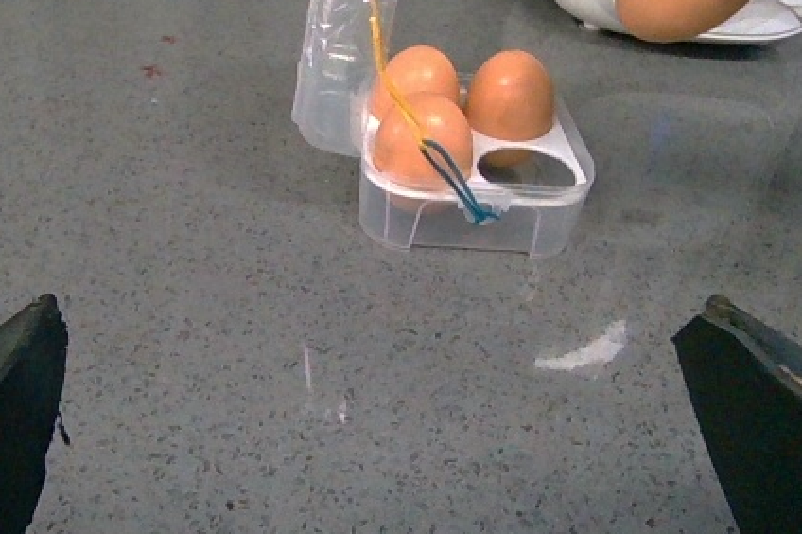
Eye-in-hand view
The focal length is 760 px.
> What's the left-right separation from the fingertips to the egg at <670, 2>?
right: 0.103 m
> how much further does the gripper need to advance to be level with the egg at <670, 2>
0.146 m
